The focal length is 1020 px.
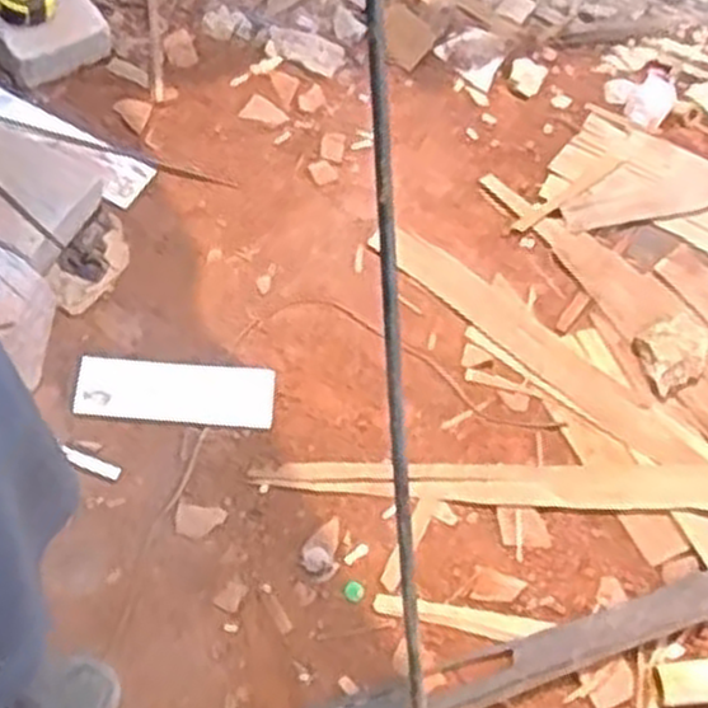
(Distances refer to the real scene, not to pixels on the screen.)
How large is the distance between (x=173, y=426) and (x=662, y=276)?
0.825 m

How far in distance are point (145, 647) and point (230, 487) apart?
0.252 meters

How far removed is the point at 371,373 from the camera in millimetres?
1525

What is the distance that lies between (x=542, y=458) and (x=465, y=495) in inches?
5.18

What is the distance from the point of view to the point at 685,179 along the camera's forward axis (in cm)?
183.8

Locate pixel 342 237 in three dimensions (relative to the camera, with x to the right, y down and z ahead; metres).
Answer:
(-0.021, -0.187, 1.648)

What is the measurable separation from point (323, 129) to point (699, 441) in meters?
0.808

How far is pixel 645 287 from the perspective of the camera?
168.1 cm

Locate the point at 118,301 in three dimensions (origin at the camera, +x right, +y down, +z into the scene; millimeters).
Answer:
(-367, -81, 1558)

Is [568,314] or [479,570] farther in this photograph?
[568,314]

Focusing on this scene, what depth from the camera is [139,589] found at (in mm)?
1377

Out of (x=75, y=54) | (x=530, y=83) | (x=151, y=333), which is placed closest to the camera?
(x=151, y=333)

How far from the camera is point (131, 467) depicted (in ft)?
4.660

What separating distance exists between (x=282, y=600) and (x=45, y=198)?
0.713 m

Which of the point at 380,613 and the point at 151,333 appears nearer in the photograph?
the point at 380,613

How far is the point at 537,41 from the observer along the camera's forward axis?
6.527 feet

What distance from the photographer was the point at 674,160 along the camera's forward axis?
1868mm

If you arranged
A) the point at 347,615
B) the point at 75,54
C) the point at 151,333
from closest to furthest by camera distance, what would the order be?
the point at 347,615 → the point at 151,333 → the point at 75,54

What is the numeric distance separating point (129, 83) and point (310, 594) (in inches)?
38.04

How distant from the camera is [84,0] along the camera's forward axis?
5.837 ft

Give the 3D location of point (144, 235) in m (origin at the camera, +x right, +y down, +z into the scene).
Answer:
(-0.342, -0.192, 1.635)

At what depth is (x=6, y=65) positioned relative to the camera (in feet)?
5.641

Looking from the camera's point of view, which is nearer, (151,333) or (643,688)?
(643,688)
